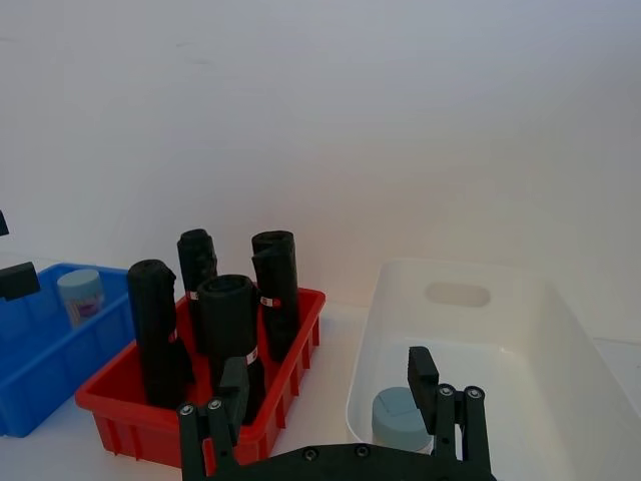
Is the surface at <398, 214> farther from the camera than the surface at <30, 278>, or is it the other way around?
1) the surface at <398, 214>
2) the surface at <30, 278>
1
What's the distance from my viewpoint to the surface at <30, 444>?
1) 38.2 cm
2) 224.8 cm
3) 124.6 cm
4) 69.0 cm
1
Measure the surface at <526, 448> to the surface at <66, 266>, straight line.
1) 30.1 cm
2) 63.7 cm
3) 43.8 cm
2
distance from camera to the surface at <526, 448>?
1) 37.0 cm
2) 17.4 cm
1
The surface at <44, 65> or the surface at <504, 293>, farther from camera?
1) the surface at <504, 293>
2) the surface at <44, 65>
2
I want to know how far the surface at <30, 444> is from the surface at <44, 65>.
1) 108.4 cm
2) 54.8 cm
2
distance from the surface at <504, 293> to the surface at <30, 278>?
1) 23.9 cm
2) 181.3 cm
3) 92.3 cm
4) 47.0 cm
4
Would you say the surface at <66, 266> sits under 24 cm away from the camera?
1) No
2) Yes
1
